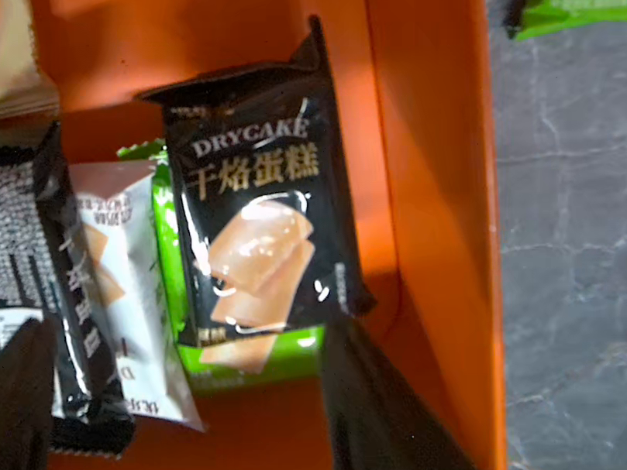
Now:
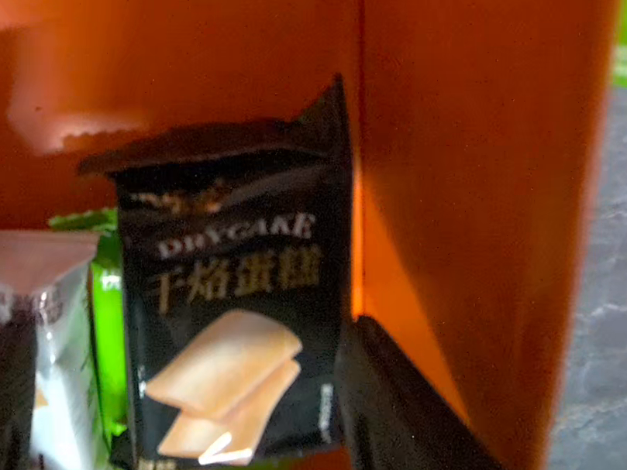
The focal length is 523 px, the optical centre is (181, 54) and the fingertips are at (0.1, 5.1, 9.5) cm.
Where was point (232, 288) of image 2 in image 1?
[252, 180]
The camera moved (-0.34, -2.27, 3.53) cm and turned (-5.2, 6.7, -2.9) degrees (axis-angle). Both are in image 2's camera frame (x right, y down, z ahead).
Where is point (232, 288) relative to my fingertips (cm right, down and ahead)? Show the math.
In image 1: (252, 180)
Lens distortion: small
Corrected for the turn = (252, 180) rotated by (5.2, -6.7, 2.9) degrees = (185, 132)
Parallax in y = 132 - 288 = -156 px
Pixels from centre = 132 - 54 = 78 px
Depth = (focal length · move down - pixels from centre · move ahead) / parallax = (523 · (-2.27) - 78 · 3.53) / (-156) = (-1187.21 - 275.34) / (-156) = -1462.55 / (-156) = 9.4 cm
Right of the camera ≈ 0.9 cm
Down from the camera ≈ 3.9 cm
Offset = (right, down, depth) - fingertips = (0.9, 3.9, 9.4) - (0.1, 5.1, 9.5) = (0.8, -1.2, -0.1) cm
Between the fingers? maybe
